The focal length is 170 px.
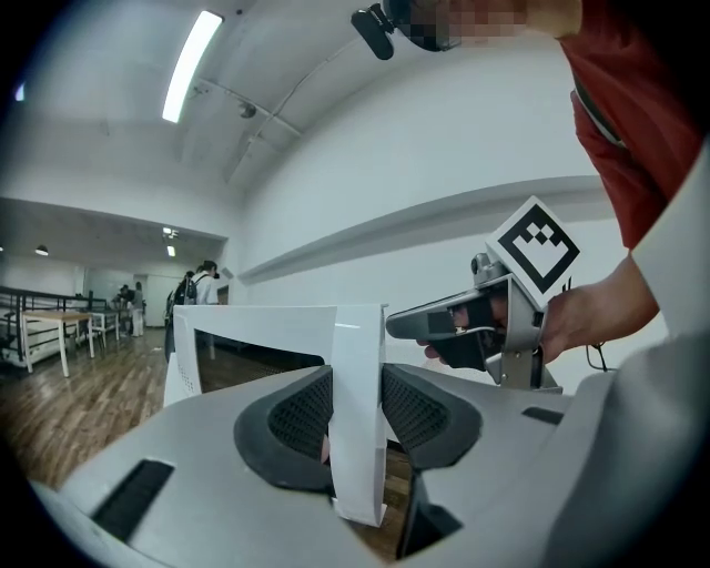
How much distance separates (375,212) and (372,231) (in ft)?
0.586

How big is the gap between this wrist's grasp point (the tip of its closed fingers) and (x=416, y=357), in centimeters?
87.6

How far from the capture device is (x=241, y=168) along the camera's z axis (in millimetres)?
1944

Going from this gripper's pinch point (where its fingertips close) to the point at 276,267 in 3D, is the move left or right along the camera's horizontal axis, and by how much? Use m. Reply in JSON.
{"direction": "left", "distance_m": 0.929}

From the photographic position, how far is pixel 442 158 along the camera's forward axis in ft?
2.300

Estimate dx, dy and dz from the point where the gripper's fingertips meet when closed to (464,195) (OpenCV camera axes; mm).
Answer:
(499, -468, 552)

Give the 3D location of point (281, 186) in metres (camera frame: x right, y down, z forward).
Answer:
(-0.864, -1.100, 1.664)

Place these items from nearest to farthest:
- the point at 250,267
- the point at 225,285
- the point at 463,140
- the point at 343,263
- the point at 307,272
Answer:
the point at 463,140
the point at 343,263
the point at 307,272
the point at 250,267
the point at 225,285

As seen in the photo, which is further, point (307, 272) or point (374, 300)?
point (307, 272)

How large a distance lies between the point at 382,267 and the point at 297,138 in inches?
78.88

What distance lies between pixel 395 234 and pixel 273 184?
70.61 inches

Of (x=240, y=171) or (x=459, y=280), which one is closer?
(x=459, y=280)

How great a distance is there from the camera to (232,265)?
2.306m

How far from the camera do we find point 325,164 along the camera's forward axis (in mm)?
1240

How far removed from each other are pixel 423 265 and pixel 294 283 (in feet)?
3.914

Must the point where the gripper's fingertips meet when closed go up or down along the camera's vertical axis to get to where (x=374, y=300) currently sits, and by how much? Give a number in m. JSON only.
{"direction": "down", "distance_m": 0.053}

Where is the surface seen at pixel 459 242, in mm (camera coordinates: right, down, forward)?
(530, -211, 775)

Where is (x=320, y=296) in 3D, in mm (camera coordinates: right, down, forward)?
(-301, 111, 1341)

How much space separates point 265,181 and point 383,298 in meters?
2.348

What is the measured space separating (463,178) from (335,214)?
795mm

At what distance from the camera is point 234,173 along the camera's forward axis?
79.46 inches

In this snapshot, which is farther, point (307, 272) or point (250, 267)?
point (250, 267)

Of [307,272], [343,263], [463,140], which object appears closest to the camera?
[463,140]

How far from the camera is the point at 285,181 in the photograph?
162.4 centimetres

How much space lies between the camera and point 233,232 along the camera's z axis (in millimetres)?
2322

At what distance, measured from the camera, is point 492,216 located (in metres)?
0.680

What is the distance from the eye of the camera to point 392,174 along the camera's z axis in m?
0.868
